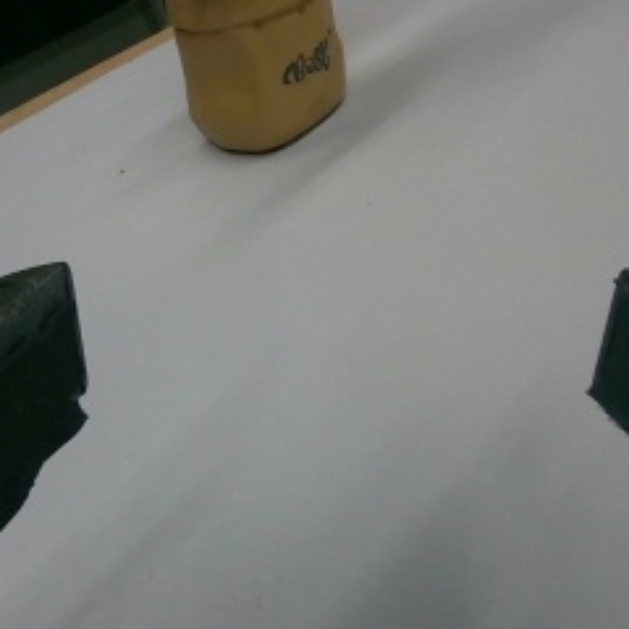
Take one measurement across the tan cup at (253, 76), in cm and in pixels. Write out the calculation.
Real size ≈ 8.0 cm
Opposite edges: (184, 76), (344, 76)
Size in pixels = 344 - 184 = 160 px
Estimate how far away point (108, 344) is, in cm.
20.9
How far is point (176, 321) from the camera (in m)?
0.209
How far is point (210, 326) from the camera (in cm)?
20.4
